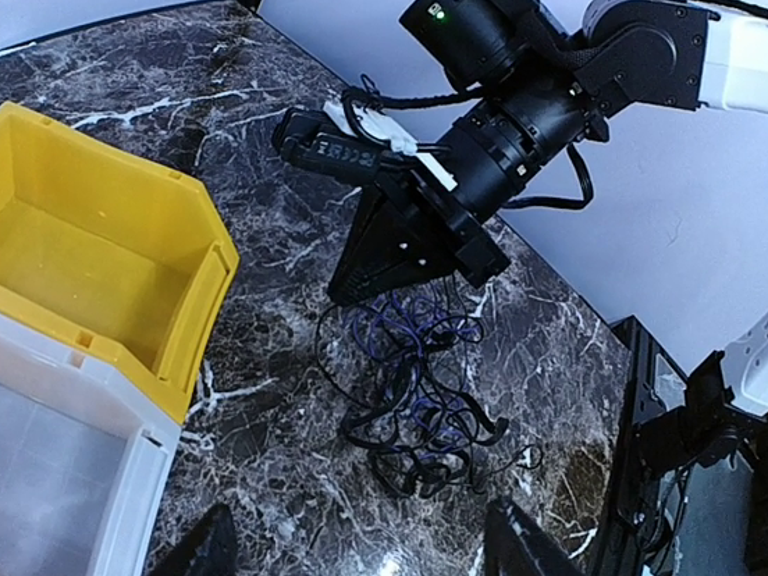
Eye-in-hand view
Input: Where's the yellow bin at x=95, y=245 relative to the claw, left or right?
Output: Left.
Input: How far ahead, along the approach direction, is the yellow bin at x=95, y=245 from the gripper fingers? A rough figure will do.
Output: 206 mm.
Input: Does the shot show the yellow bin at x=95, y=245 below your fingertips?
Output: No.
